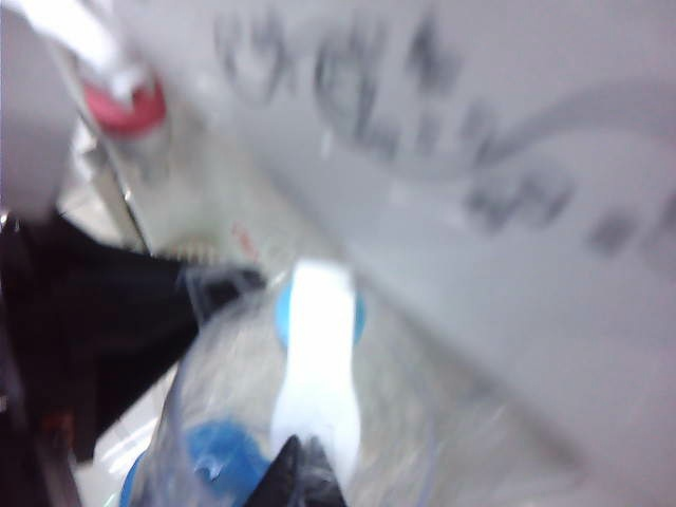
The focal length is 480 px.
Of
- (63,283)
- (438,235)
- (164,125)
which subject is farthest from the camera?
(164,125)

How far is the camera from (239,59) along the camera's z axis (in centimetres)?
8.6

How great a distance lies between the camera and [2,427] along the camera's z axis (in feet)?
0.366

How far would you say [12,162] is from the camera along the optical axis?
0.272 ft

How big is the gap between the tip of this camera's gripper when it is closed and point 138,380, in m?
0.091

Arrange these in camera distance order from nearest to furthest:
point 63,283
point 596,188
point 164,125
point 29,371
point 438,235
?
point 596,188 < point 438,235 < point 29,371 < point 63,283 < point 164,125

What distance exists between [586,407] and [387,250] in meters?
0.038

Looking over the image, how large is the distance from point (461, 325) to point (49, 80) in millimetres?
82

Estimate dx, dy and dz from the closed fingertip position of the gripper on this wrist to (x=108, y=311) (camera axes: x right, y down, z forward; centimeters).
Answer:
(-6.2, -1.9, 4.9)

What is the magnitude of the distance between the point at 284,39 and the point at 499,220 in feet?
0.137

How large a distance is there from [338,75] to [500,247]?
0.033 meters

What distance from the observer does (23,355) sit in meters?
0.114

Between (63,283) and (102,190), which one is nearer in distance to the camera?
(63,283)

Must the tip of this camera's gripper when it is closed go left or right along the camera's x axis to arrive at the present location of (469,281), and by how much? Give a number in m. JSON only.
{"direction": "right", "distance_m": 0.028}

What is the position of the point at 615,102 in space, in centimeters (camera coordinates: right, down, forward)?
(2.4, -1.3, 4.2)

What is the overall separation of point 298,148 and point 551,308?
5.0 cm

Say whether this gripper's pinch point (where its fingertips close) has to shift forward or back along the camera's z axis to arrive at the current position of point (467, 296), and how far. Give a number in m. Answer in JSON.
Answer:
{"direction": "back", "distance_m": 0.022}

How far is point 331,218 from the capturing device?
0.092 metres

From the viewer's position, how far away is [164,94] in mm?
166

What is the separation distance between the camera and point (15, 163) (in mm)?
83

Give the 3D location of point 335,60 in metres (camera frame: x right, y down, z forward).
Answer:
(-0.001, -0.026, 0.067)

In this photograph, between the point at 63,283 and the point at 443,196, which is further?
the point at 63,283

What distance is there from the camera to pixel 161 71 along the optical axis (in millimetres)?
117

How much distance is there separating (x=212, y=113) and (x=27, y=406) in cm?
7.9

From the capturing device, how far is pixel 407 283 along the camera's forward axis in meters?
0.085

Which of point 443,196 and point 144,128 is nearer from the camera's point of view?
point 443,196

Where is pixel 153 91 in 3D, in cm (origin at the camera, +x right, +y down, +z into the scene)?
(-6.4, -5.4, 16.1)
